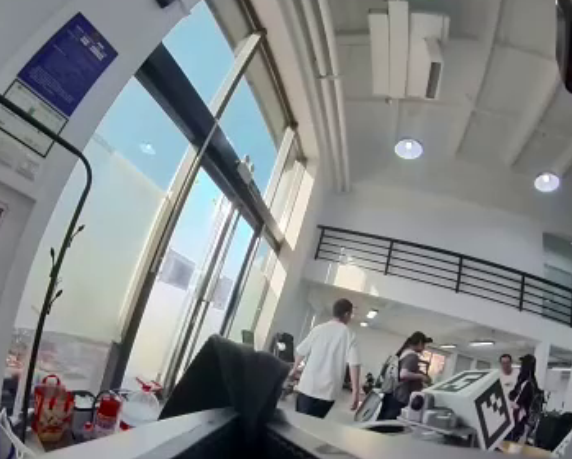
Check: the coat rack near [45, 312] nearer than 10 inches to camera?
No.
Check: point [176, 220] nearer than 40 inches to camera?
No.
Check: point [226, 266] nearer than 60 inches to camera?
No.
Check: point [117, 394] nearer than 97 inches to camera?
Yes.
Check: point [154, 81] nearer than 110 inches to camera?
Yes.
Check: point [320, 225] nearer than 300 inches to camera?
Yes.
